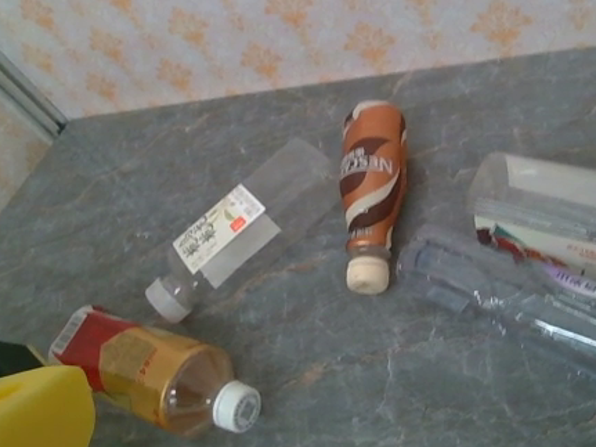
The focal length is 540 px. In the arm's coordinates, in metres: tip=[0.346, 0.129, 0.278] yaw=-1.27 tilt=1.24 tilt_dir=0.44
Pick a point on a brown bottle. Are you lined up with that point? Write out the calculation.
Brown bottle: pixel (374, 186)
Going straight down, the gripper lands: below the picture
Offset right in the picture ≈ -0.071 m
Offset up in the picture ≈ 0.259 m
Picture right, in the arm's axes = (cos(yaw), sin(yaw)) = (cos(-1.27), sin(-1.27)) = (0.296, -0.955)
Picture up, in the arm's axes = (-sin(yaw), cos(yaw)) = (0.955, 0.296)
Move = offset right * picture right + offset up * picture up = -0.071 * (0.296, -0.955) + 0.259 * (0.955, 0.296) = (0.226, 0.144) m
New position = tip + move = (0.346, 0.129) + (0.226, 0.144) = (0.572, 0.273) m
Length of the move = sqrt(0.226^2 + 0.144^2) = 0.268 m
Lined up (within 0.02 m)? 0.268 >= 0.02, so no
